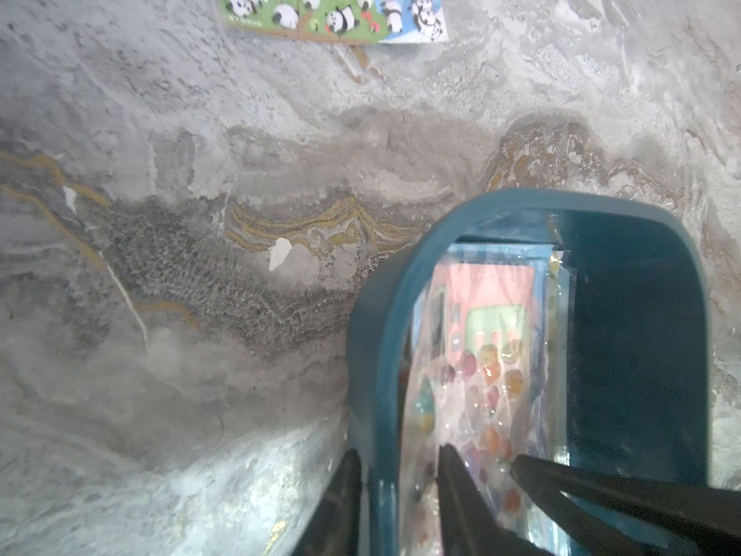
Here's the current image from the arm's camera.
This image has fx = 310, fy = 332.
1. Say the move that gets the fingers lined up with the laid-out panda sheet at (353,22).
1.9 cm to the left, then 12.1 cm up.
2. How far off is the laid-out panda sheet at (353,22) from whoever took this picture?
13.1 cm.
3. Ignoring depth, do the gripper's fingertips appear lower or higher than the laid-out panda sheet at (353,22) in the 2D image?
Lower.
